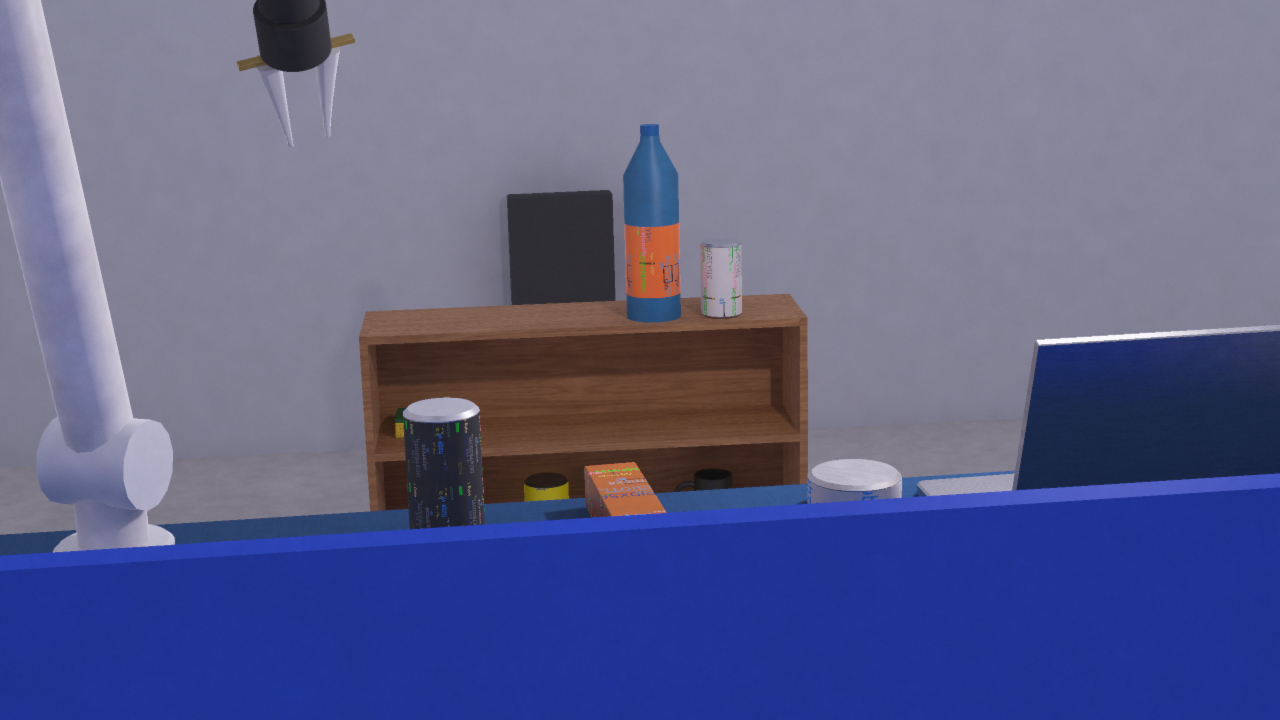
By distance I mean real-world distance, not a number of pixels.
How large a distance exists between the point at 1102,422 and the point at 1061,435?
1.30 inches

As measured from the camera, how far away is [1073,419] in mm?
1411

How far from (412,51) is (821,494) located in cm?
330.3

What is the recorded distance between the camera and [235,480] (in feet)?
15.576

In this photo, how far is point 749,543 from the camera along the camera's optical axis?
0.858m

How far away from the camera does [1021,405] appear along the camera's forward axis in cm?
510.6

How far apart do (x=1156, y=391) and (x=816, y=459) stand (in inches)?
133.84

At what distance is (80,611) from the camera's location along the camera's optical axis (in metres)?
0.826

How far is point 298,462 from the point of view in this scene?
16.024 ft

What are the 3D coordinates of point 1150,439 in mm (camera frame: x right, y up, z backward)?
(398, -62, -1433)

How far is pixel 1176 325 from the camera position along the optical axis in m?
5.085

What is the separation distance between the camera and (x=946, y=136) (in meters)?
4.899

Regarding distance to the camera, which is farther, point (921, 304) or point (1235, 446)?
point (921, 304)

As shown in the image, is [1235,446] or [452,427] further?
[452,427]

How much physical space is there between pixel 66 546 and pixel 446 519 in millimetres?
315

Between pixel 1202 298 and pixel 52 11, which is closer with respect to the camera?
pixel 52 11

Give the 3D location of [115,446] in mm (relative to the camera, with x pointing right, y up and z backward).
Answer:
(-422, -70, -1477)
